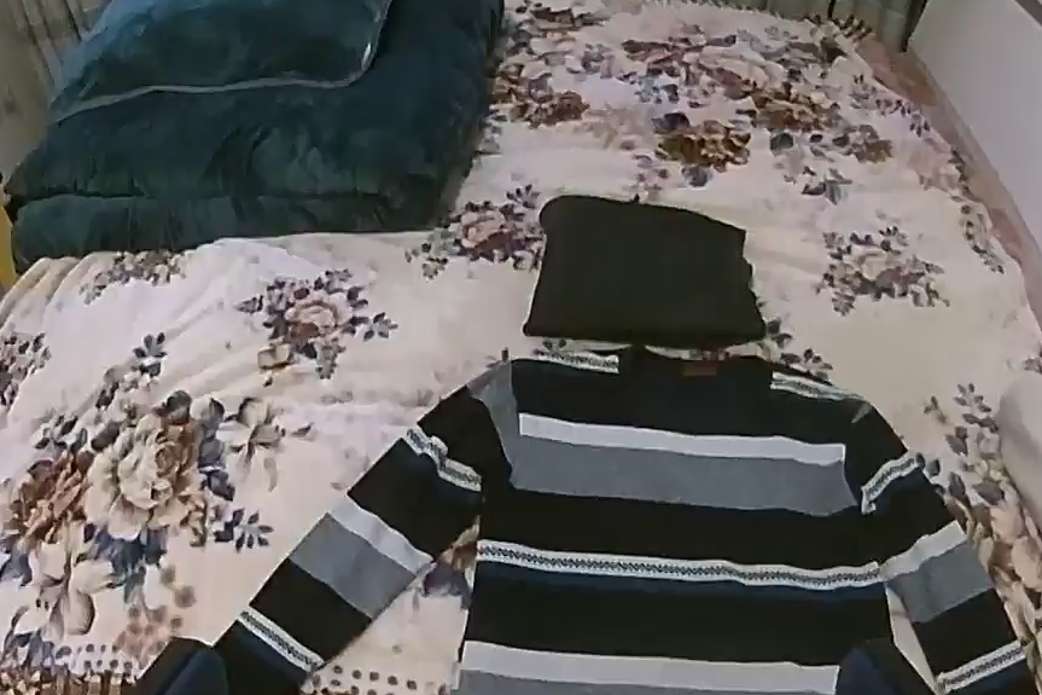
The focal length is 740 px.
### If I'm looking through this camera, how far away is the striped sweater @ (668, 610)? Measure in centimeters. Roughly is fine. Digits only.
67

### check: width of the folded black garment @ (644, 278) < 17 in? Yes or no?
Yes

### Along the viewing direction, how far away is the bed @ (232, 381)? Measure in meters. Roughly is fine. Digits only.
0.86

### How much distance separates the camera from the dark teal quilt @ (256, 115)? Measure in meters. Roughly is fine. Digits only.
0.98

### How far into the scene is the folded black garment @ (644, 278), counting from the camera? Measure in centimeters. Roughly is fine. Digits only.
89

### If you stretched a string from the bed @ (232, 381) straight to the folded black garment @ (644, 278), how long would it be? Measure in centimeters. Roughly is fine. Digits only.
52

